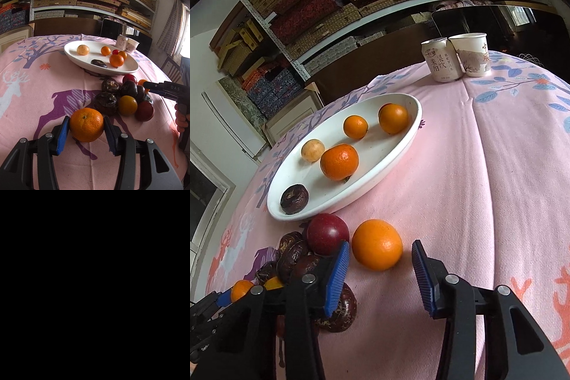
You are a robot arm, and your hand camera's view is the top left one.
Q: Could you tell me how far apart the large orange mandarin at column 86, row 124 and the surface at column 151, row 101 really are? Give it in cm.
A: 16.9
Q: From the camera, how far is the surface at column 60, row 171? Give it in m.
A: 0.078
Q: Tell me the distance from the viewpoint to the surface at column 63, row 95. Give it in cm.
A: 16.4
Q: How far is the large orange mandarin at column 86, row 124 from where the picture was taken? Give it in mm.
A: 95
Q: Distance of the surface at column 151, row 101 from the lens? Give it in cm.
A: 18.3
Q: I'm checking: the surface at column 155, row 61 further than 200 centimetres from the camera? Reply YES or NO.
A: NO
